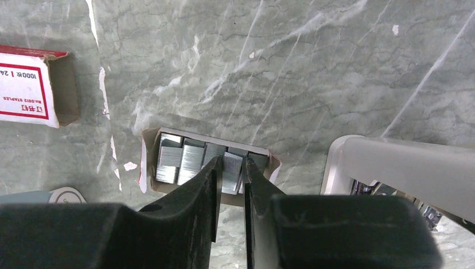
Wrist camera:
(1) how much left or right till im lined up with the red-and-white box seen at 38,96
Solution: 9.8 cm left
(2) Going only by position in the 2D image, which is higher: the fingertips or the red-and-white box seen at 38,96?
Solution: the red-and-white box seen at 38,96
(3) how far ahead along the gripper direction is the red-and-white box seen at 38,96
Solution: 1.1 cm
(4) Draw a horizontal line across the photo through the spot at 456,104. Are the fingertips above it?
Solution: no
